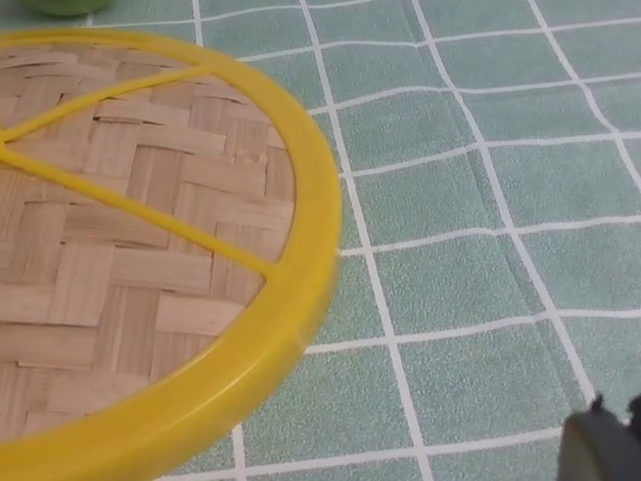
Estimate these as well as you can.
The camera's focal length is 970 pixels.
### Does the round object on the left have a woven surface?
Yes, its surface is made of interlaced tan strips.

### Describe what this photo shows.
A round woven object with a thick yellow rim and thin yellow spokes sits at the left on a green cloth with a white grid pattern. Part of a green object shows at the top left corner. A dark, blurry shape pokes in at the bottom right.

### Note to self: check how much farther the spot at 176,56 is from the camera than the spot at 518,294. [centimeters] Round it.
approx. 6 centimeters

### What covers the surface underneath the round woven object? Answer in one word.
Cloth

